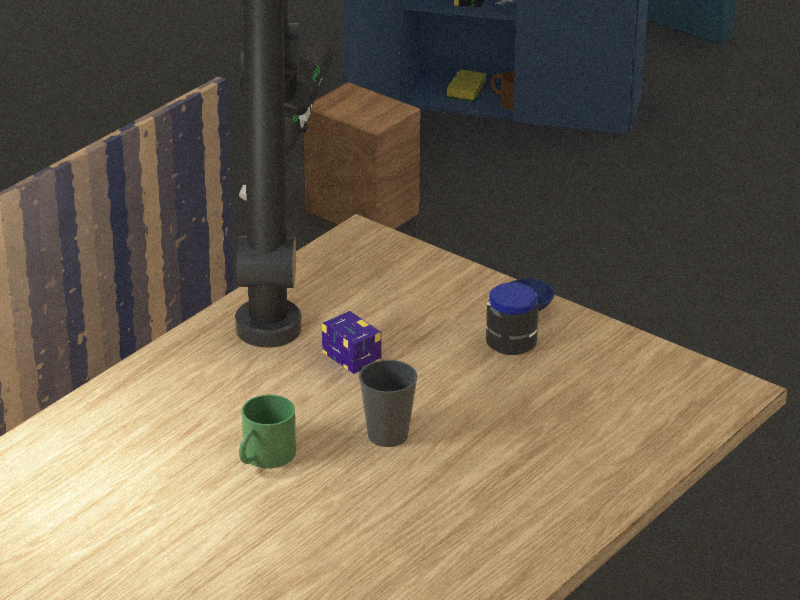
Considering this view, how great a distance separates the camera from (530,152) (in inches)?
224.64

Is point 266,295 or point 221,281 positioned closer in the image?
point 266,295

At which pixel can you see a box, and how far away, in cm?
(351, 341), 374.4 cm

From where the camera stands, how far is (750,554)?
438.8cm

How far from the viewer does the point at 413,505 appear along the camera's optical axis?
11.408 ft

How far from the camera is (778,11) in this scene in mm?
6390

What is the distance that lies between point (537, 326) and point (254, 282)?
1.537 feet

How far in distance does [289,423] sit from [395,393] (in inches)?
6.56

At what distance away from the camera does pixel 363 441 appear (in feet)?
11.855

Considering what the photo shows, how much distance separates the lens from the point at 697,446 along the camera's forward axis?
3.607m

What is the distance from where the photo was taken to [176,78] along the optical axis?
6.029 m

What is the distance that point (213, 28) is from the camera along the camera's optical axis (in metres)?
6.280

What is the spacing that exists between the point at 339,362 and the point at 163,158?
64.7 centimetres

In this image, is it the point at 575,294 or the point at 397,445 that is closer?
the point at 397,445

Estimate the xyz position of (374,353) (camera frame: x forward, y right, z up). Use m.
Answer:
(3.781, -0.041, -0.087)

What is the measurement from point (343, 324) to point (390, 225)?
62.79 inches

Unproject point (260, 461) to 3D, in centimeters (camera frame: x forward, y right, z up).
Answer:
(354.8, -21.2, -24.6)

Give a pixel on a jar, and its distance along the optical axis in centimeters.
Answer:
(512,319), 377.4 centimeters

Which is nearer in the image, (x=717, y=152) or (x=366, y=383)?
(x=366, y=383)
